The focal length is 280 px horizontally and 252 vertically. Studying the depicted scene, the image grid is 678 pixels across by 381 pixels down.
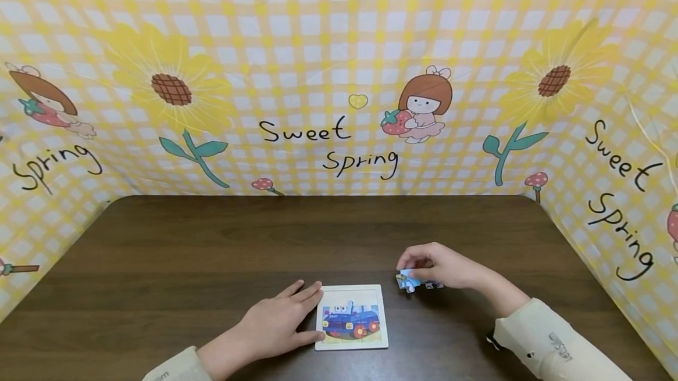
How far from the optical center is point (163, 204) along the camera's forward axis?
0.696 meters

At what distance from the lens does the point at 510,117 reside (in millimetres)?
517

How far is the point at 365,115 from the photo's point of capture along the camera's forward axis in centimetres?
49.5

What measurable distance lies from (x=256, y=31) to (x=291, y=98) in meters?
0.112

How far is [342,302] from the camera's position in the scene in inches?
18.62

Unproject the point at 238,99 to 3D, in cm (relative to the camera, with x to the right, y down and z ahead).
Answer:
(-15.9, -16.1, 45.7)

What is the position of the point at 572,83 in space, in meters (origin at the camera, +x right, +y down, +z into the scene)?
(0.411, -0.208, 0.483)

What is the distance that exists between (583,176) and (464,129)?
0.820ft

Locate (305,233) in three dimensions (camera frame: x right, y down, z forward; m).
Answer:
(-0.069, 0.099, 0.590)

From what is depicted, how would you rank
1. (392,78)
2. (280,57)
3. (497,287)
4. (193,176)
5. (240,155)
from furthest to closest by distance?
(193,176), (240,155), (392,78), (280,57), (497,287)

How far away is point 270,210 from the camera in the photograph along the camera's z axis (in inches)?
26.06

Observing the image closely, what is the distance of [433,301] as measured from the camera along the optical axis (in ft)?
1.544

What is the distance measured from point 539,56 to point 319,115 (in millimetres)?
364

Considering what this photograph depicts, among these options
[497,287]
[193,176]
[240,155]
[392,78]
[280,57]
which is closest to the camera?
[497,287]

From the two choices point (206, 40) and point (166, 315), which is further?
point (166, 315)

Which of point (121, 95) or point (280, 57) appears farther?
point (121, 95)

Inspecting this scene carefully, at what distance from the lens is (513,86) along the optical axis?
1.540 feet

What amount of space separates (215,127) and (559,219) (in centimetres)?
72.4

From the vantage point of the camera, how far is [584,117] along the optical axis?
20.25 inches

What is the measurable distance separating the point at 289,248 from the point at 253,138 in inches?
9.60

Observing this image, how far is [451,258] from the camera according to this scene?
0.412m

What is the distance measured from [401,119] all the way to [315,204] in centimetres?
29.2

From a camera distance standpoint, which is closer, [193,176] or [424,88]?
[424,88]
